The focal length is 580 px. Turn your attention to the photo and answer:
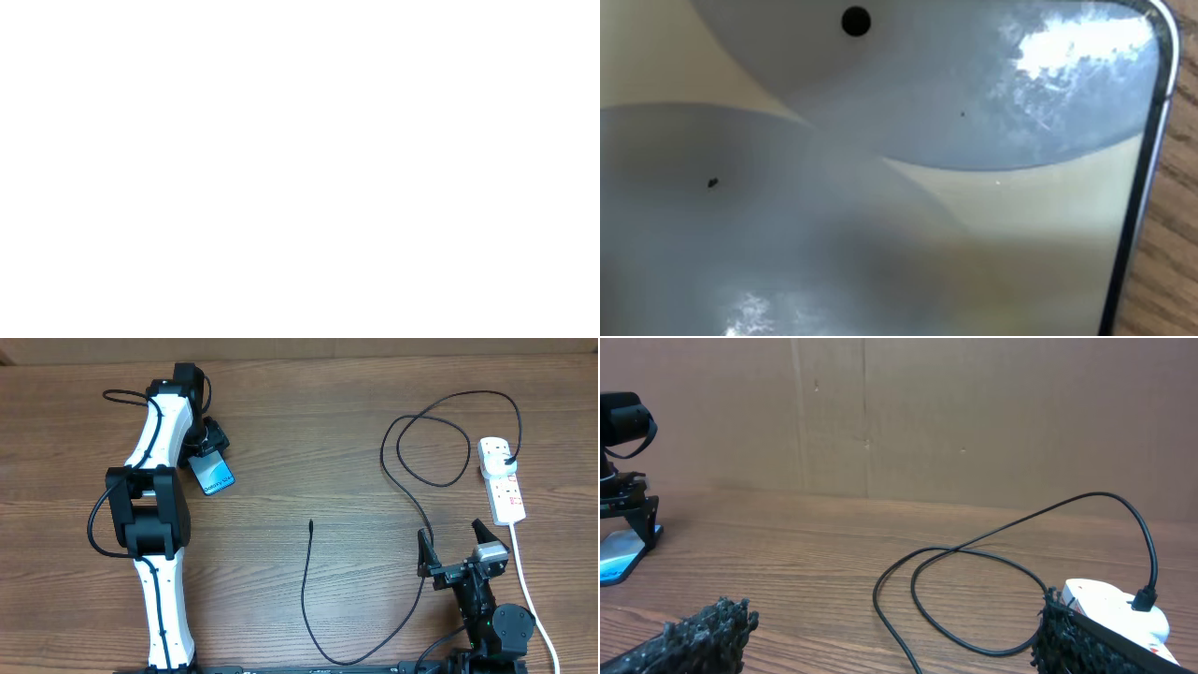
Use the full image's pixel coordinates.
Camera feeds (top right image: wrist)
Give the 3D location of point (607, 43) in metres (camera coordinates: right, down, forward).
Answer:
(-0.034, -0.014, 0.065)

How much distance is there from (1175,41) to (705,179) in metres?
0.059

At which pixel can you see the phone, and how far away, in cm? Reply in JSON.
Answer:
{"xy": [855, 235], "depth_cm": 7.2}

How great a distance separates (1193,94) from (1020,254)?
0.033 m

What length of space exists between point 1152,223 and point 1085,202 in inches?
0.79

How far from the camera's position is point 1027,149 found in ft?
0.234

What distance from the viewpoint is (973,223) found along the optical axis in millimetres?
74

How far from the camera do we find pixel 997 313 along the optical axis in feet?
0.256

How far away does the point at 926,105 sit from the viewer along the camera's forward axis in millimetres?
69

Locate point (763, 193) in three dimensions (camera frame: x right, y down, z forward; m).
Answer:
(-0.017, 0.003, 0.070)

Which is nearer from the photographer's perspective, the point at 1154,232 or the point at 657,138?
the point at 657,138

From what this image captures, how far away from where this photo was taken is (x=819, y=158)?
0.227 ft

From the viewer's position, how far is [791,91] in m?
0.067

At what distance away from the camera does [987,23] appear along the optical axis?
0.067 m

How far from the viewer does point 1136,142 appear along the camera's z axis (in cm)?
7.3

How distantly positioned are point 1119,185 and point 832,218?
1.42 inches

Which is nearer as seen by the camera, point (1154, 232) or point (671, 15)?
point (671, 15)
